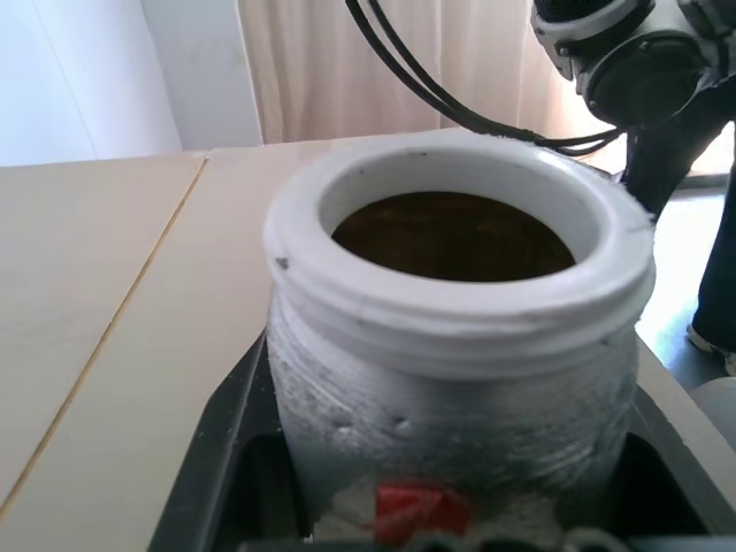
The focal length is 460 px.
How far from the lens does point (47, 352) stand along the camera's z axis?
32.1 cm

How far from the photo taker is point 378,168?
62 millimetres

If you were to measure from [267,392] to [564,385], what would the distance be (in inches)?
1.59

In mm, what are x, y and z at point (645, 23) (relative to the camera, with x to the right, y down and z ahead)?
(144, -132, 234)

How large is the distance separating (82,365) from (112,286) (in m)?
0.093

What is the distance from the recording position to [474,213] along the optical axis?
0.225 ft

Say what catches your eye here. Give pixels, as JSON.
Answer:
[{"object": "jar", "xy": [460, 381]}]

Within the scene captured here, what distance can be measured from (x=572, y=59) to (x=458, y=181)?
0.799 ft

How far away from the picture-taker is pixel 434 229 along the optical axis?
2.79 inches

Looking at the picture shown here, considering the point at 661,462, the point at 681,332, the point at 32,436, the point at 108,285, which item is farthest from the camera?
the point at 681,332

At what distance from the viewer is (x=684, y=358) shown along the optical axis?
1.044m

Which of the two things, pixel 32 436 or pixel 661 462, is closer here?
pixel 661 462

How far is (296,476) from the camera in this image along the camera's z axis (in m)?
0.064

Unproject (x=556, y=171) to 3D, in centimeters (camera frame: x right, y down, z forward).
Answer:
(2.5, -1.4, 6.1)

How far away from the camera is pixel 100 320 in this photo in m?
0.347

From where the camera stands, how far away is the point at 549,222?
0.213ft

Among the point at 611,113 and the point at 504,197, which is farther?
the point at 611,113

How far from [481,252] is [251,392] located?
4.1 centimetres
